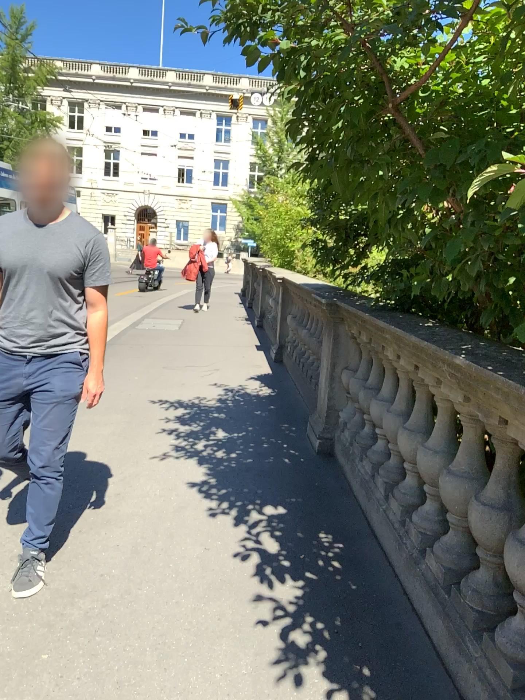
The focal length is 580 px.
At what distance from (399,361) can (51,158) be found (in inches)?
66.8

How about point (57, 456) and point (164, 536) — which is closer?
point (57, 456)

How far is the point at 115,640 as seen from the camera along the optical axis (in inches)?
80.1

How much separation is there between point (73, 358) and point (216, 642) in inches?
47.5

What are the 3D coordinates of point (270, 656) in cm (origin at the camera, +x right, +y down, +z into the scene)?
(2, 104, 197)

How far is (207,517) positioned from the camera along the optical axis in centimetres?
296

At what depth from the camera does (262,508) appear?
3078mm

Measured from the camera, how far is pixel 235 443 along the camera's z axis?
411 centimetres

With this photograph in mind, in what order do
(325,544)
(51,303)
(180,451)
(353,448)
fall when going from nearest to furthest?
(51,303) → (325,544) → (353,448) → (180,451)

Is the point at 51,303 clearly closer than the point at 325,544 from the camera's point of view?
Yes

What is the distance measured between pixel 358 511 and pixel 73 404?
1.60m

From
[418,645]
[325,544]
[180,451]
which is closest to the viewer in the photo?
[418,645]

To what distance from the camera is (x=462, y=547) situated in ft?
6.90

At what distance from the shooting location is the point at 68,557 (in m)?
2.53

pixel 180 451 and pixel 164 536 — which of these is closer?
pixel 164 536

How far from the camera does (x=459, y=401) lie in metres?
2.04

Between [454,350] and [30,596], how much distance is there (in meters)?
1.82

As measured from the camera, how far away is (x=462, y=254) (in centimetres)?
213

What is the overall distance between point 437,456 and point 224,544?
107cm

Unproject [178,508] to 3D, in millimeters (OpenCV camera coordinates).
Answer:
(-448, 838, 3045)

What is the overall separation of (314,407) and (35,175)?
3192mm

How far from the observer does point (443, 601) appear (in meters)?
2.05

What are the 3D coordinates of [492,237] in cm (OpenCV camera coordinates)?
(75, -36, 190)
